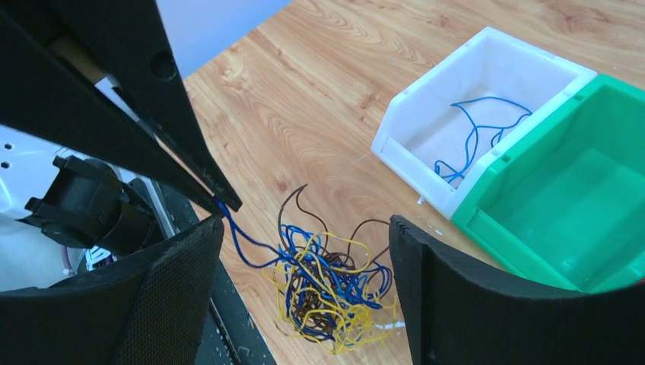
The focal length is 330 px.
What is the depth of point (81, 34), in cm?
7.3
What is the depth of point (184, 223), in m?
0.463
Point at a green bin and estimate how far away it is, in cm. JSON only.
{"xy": [549, 212], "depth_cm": 31.8}
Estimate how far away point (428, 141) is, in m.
0.396
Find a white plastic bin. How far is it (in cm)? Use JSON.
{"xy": [498, 68], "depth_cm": 36.7}
